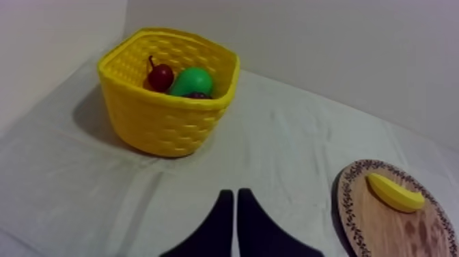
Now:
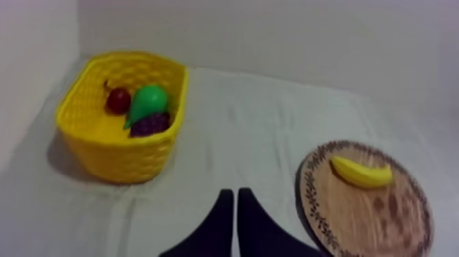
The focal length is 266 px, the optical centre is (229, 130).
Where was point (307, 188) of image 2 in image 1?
[344, 197]
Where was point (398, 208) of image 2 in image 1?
[427, 235]
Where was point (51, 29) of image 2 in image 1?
out of view
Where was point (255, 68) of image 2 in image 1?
[297, 81]
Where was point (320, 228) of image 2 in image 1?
[355, 239]
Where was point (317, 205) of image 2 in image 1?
[353, 216]
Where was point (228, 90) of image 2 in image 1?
[270, 95]
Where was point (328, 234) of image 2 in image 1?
[362, 247]
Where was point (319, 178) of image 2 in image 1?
[355, 190]
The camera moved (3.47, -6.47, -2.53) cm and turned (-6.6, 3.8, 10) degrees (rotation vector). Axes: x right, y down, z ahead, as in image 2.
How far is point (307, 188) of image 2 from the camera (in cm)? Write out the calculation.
In image 1: (344, 197)
Lens distortion: too large to triangulate
Depth ≈ 41.3 cm
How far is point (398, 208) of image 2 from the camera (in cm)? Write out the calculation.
In image 1: (427, 235)
Lens distortion: too large to triangulate
Depth ≈ 41.5 cm
